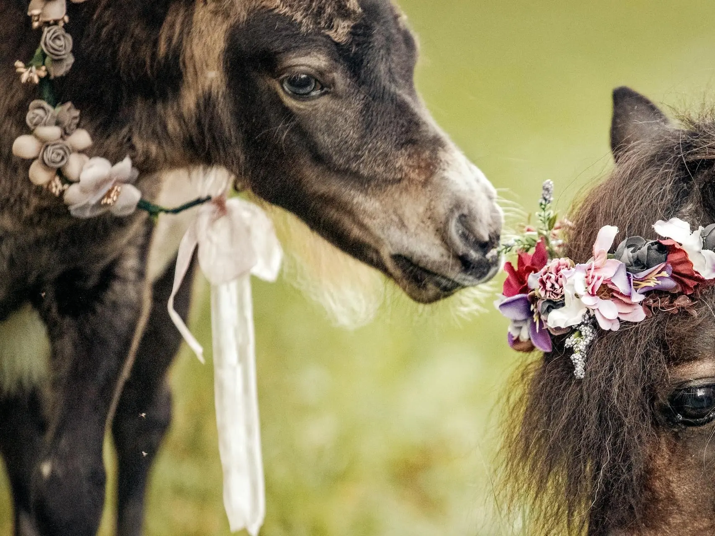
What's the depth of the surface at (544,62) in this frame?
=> Approx. 938 mm
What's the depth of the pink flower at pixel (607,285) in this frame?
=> Approx. 732 mm
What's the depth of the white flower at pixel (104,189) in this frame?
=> Approx. 851 mm
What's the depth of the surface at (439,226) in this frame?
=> Approx. 831 mm
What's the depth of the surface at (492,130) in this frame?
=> Approx. 953 mm
